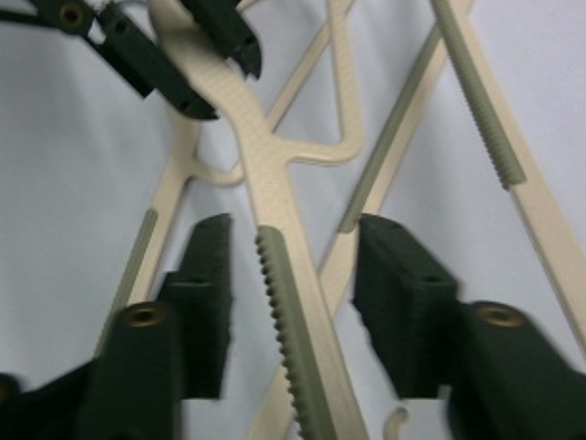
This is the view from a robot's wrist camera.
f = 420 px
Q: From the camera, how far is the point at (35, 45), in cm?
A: roughly 20.6 cm
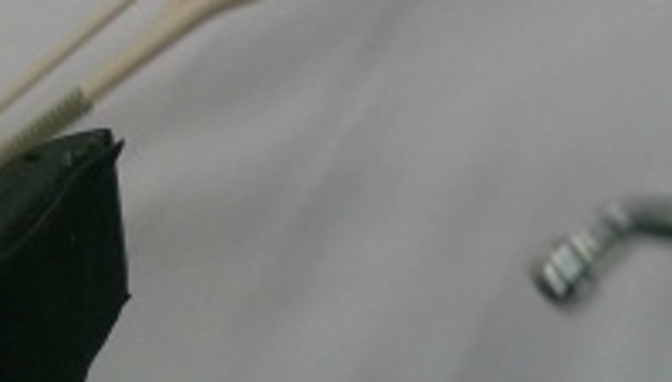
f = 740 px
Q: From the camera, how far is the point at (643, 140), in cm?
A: roughly 20.1 cm
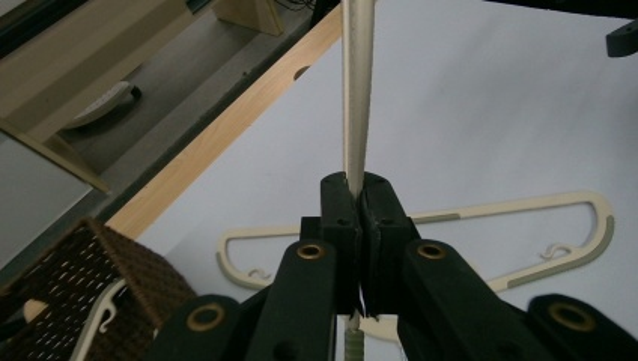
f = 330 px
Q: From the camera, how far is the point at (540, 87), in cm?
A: roughly 39.9 cm
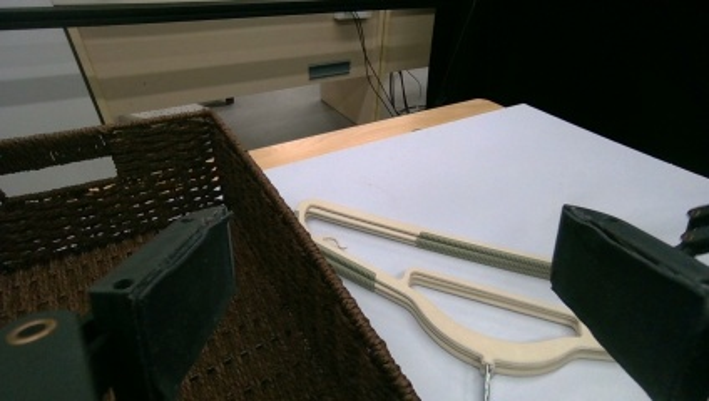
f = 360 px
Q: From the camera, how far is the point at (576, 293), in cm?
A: roughly 8.7 cm
